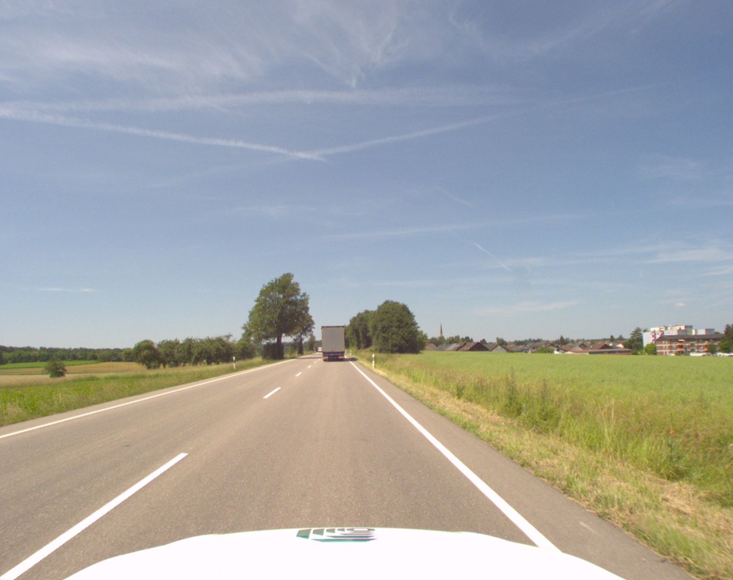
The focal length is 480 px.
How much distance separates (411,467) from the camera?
5954 millimetres

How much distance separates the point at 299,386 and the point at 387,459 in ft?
43.6

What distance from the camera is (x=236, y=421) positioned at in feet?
32.2

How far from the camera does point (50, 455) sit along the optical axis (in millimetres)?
6568

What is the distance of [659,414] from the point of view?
9809mm

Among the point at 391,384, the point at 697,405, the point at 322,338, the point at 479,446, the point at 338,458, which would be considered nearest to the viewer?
the point at 338,458

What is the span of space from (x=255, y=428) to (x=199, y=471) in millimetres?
3223

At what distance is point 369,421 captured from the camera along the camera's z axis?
32.0 ft

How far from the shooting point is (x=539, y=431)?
403 inches

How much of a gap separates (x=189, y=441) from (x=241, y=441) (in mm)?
916

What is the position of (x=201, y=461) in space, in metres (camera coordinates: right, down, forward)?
(-2.26, 2.29, 6.19)

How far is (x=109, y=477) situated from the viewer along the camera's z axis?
5440mm

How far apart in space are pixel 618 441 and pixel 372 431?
3.96 m

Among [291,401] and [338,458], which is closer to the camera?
[338,458]

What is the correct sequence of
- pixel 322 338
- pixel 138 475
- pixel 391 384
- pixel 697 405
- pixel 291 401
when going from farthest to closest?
pixel 322 338
pixel 391 384
pixel 291 401
pixel 697 405
pixel 138 475

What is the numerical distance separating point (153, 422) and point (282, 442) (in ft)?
12.5

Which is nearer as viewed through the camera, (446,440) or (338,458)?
(338,458)

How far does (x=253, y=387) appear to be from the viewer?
18.7m

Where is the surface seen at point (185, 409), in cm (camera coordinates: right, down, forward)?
(-472, 305, 1195)

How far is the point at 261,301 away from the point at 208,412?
63822 mm

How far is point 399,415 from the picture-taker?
1053 cm

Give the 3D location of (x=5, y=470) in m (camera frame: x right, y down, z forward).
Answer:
(-4.74, 2.31, 5.75)

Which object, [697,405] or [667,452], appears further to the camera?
[697,405]
